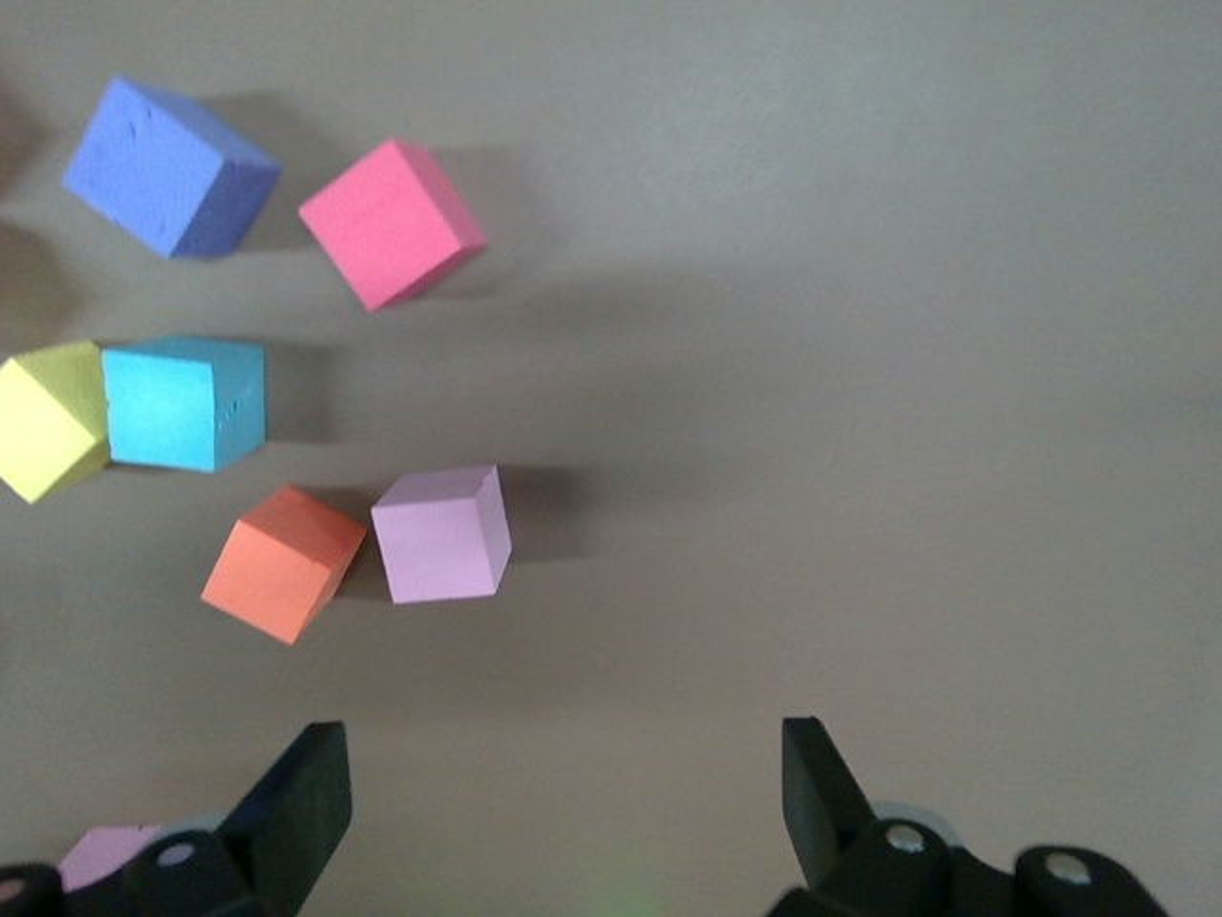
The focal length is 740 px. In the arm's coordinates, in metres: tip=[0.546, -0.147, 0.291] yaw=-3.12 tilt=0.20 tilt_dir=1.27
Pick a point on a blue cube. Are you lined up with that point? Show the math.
Blue cube: pixel (159, 163)
Going straight down, the gripper lands at: (622, 412)
Error right in the picture ≈ -0.218 m
Error up in the picture ≈ 0.139 m
Picture right, in the arm's axes = (cos(yaw), sin(yaw)) = (cos(-3.12), sin(-3.12)) = (-1.000, -0.022)
Picture up, in the arm's axes = (-sin(yaw), cos(yaw)) = (0.022, -1.000)
Move = error right × picture right + error up × picture up = -0.218 × (-1.000, -0.022) + 0.139 × (0.022, -1.000) = (0.221, -0.134) m
Goal = tip + move = (0.546, -0.147) + (0.221, -0.134) = (0.767, -0.281) m
Distance to move = √(0.221² + (-0.134)²) = 0.258 m
Lined up (within 0.02 m)? 0.258 ≥ 0.02, so no
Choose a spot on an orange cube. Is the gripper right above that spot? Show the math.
Orange cube: pixel (287, 554)
Going straight down, the gripper lands at: (622, 412)
Error right in the picture ≈ -0.186 m
Error up in the picture ≈ -0.067 m
Picture right, in the arm's axes = (cos(yaw), sin(yaw)) = (cos(-3.12), sin(-3.12)) = (-1.000, -0.022)
Picture up, in the arm's axes = (-sin(yaw), cos(yaw)) = (0.022, -1.000)
Move = error right × picture right + error up × picture up = -0.186 × (-1.000, -0.022) + (-0.067) × (0.022, -1.000) = (0.185, 0.071) m
Goal = tip + move = (0.546, -0.147) + (0.185, 0.071) = (0.731, -0.076) m
Distance to move = √(0.185² + 0.071²) = 0.198 m
Lined up (within 0.02 m)? 0.198 ≥ 0.02, so no
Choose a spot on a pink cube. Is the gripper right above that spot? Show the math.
Pink cube: pixel (440, 524)
Going straight down, the gripper lands at: (622, 412)
Error right in the picture ≈ -0.098 m
Error up in the picture ≈ -0.048 m
Picture right, in the arm's axes = (cos(yaw), sin(yaw)) = (cos(-3.12), sin(-3.12)) = (-1.000, -0.022)
Picture up, in the arm's axes = (-sin(yaw), cos(yaw)) = (0.022, -1.000)
Move = error right × picture right + error up × picture up = -0.098 × (-1.000, -0.022) + (-0.048) × (0.022, -1.000) = (0.097, 0.050) m
Goal = tip + move = (0.546, -0.147) + (0.097, 0.050) = (0.643, -0.097) m
Distance to move = √(0.097² + 0.050²) = 0.109 m
Lined up (within 0.02 m)? 0.109 ≥ 0.02, so no
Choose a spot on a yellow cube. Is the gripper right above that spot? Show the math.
Yellow cube: pixel (52, 396)
Going straight down, the gripper lands at: (622, 412)
Error right in the picture ≈ -0.305 m
Error up in the picture ≈ 0.024 m
Picture right, in the arm's axes = (cos(yaw), sin(yaw)) = (cos(-3.12), sin(-3.12)) = (-1.000, -0.022)
Picture up, in the arm's axes = (-sin(yaw), cos(yaw)) = (0.022, -1.000)
Move = error right × picture right + error up × picture up = -0.305 × (-1.000, -0.022) + 0.024 × (0.022, -1.000) = (0.306, -0.017) m
Goal = tip + move = (0.546, -0.147) + (0.306, -0.017) = (0.852, -0.164) m
Distance to move = √(0.306² + (-0.017)²) = 0.306 m
Lined up (within 0.02 m)? 0.306 ≥ 0.02, so no
